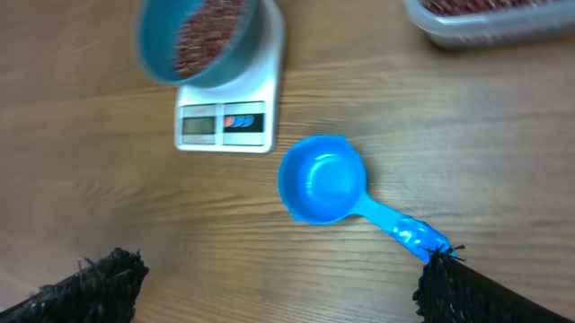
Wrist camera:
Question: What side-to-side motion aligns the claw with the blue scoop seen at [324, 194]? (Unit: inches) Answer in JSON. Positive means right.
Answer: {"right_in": 1.7}

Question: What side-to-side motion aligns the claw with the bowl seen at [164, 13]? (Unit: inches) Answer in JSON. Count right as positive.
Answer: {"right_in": -6.2}

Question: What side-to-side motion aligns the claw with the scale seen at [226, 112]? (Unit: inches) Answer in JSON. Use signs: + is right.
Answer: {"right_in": -3.1}

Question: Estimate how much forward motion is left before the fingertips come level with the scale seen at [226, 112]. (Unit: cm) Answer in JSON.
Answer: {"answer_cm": 30.0}

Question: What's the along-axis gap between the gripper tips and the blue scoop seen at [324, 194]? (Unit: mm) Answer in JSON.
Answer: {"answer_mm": 205}

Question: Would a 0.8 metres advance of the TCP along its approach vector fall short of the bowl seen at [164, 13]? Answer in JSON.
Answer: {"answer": false}

